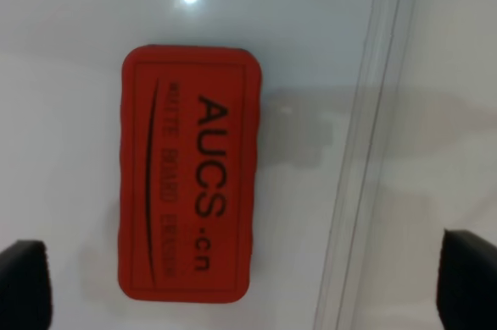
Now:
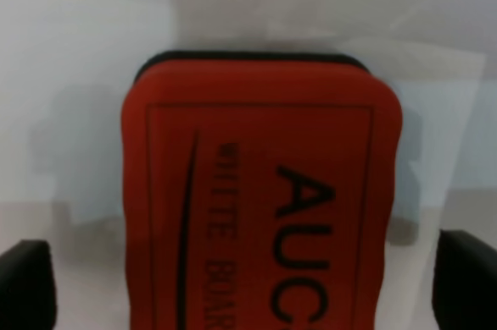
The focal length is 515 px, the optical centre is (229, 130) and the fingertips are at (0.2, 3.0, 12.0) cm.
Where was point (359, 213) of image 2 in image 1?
[239, 122]
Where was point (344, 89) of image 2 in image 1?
[230, 55]
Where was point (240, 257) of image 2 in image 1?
[179, 147]
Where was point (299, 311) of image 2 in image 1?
[211, 181]
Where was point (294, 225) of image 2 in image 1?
[207, 129]
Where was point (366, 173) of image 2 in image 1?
[243, 100]
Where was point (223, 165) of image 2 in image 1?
[171, 95]
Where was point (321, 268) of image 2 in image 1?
[222, 155]
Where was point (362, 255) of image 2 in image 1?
[242, 147]
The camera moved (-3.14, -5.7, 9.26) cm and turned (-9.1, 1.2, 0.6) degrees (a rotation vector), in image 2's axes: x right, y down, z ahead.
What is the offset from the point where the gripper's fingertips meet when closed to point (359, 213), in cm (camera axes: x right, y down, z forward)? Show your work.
Match in image 1: (239, 122)
Lens distortion: small
Corrected for the turn = (239, 122) rotated by (9.1, -1.2, -0.6) degrees = (228, 39)
Shift in y = 39 - 213 = -174 px
Pixels from centre = 39 - 130 = -91 px
Depth = (focal length * move down - pixels from centre * move ahead) / shift = (515 * (-5.7) - (-91) * 9.26) / (-174) = (-2935.5 - (-842.66)) / (-174) = -2092.84 / (-174) = 12.0 cm
Right of the camera = (x - centre x) * depth / focal length = (359 - 229) * 12.0 / 515 = 3.0 cm
Down from the camera = (y - centre y) * depth / focal length = (213 - 130) * 12.0 / 515 = 1.9 cm
Offset = (right, down, depth) - fingertips = (3.0, 1.9, 12.0) - (0.2, 3.0, 12.0) = (2.8, -1.1, 0.0) cm
Between the fingers? maybe
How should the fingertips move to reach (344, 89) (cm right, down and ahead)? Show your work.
Match in image 1: (230, 55)
Lens distortion: small
Corrected for the turn = (230, 55) rotated by (9.1, -1.2, -0.6) degrees = (218, -31)
Shift in x = 218 - 344 = -126 px
Pixels from centre = 218 - 229 = -11 px
Depth = (focal length * move right - pixels from centre * move ahead) / shift = (515 * (-3.14) - (-11) * 9.26) / (-126) = (-1617.1 - (-101.86)) / (-126) = -1515.24 / (-126) = 12.0 cm
Right of the camera = (x - centre x) * depth / focal length = (344 - 229) * 12.0 / 515 = 2.7 cm
Down from the camera = (y - centre y) * depth / focal length = (89 - 130) * 12.0 / 515 = -1.0 cm
Offset = (right, down, depth) - fingertips = (2.7, -1.0, 12.0) - (0.2, 3.0, 12.0) = (2.5, -4.0, 0.0) cm
Between the fingers? no
